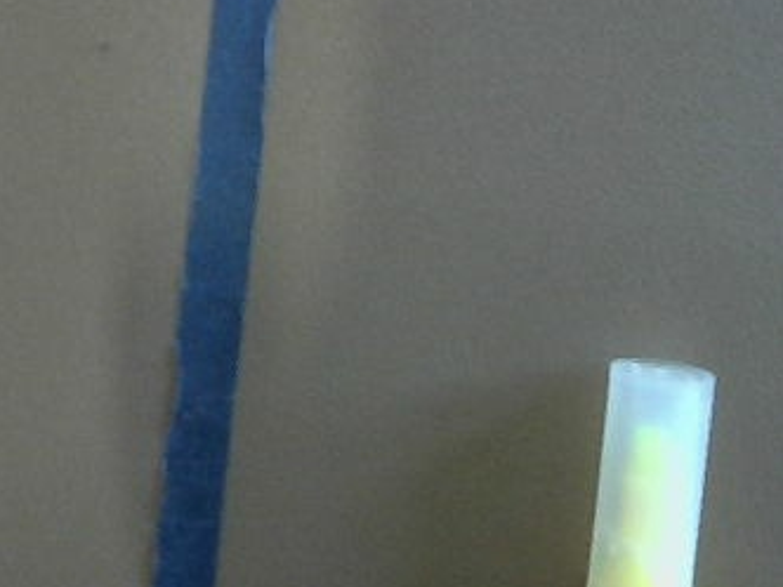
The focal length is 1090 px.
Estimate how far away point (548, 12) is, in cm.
17.0
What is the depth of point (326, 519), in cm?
16.9
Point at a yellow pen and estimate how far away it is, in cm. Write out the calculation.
Pixel: (642, 531)
Edge pixels: (593, 536), (696, 547)
Size in the image = √((696 - 593)² + (547 - 536)²) = 104 px
Actual size ≈ 1.5 cm
Depth = focal length × actual size / size in the image = 1090 × 1.5 / 104 = 15.7 cm
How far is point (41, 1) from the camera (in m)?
0.17
